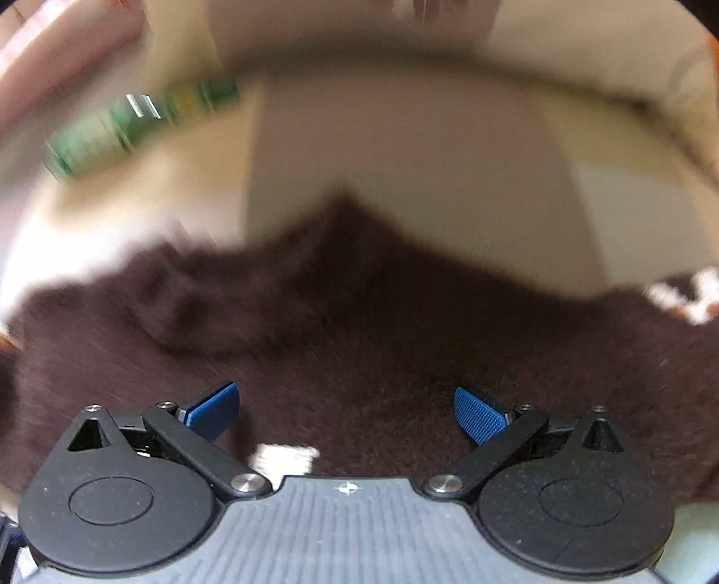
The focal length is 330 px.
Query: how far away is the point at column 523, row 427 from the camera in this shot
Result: It's about 0.07 meters away.
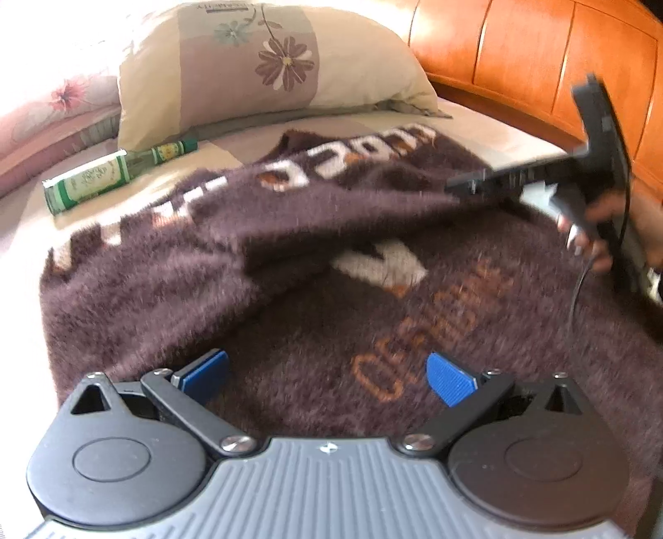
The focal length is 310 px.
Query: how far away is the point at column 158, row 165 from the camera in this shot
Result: It's about 0.37 meters away.
